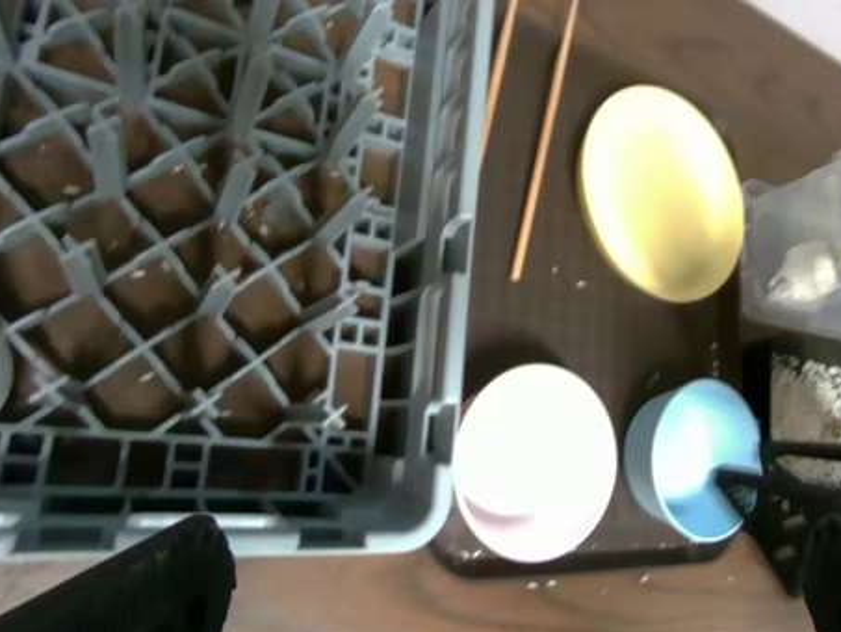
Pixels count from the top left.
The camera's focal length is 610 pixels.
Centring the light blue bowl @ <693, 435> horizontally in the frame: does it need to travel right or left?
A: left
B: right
A
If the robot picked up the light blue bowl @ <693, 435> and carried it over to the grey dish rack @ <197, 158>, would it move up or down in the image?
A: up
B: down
A
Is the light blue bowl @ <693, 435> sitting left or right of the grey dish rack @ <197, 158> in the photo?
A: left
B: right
B
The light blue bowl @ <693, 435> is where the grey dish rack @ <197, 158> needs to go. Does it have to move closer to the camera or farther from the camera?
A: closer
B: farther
B
